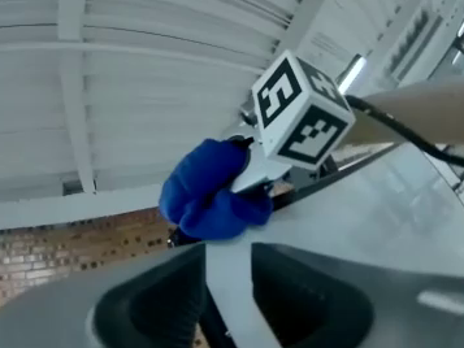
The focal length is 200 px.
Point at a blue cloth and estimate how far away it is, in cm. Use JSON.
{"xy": [195, 199], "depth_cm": 21.3}
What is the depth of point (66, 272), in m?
1.076
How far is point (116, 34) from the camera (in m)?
0.984
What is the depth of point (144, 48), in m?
1.099
